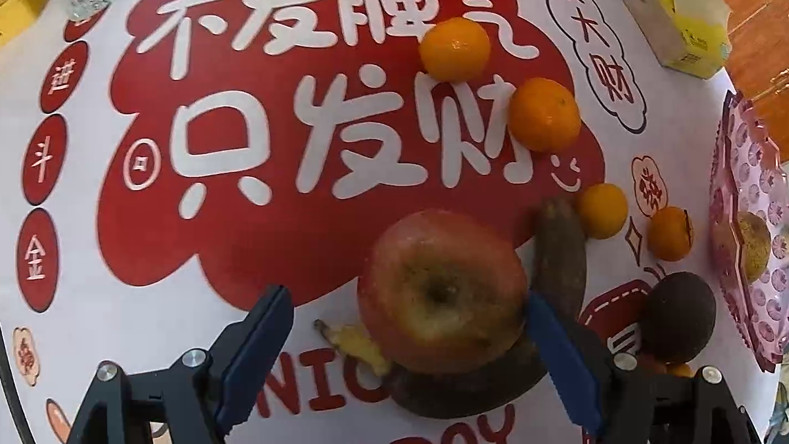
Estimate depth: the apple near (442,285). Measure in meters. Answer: It's 0.108 meters away.
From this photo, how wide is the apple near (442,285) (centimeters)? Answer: 6.0 centimeters
